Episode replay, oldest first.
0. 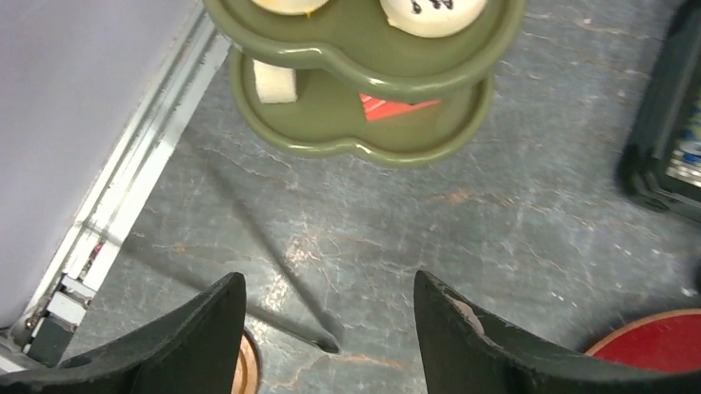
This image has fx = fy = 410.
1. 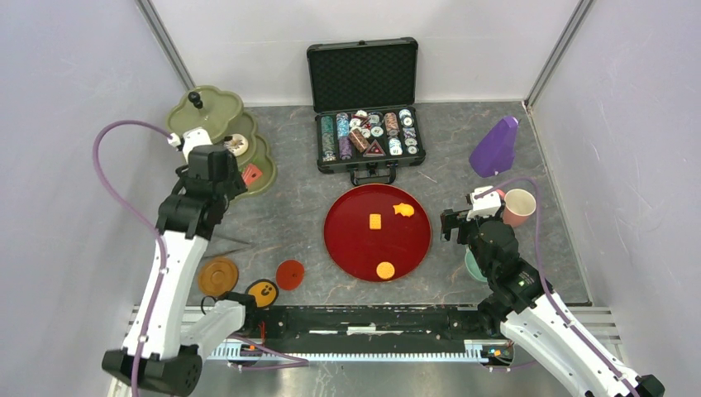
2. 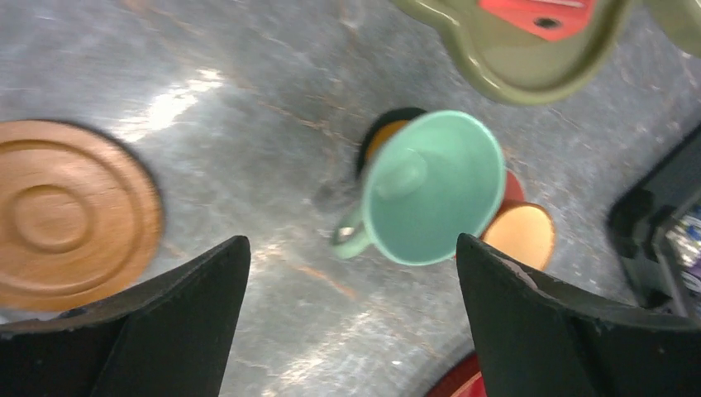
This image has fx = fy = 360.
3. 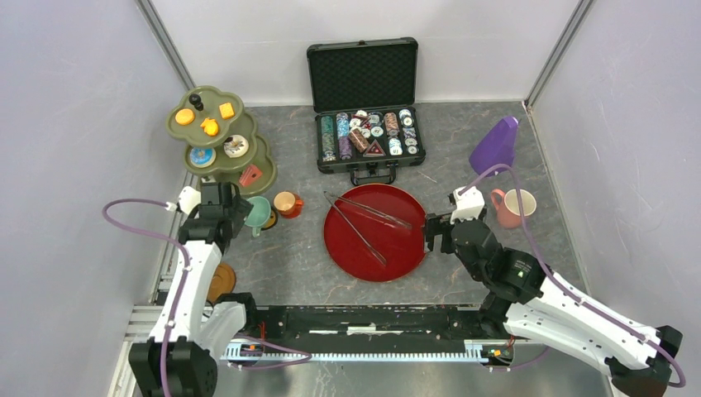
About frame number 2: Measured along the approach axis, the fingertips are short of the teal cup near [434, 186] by 9.0 cm.
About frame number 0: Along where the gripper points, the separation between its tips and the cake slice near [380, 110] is 25.2 cm.
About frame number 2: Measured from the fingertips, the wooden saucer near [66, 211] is 16.9 cm away.
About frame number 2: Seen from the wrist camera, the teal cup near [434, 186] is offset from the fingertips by 5.9 cm to the right.
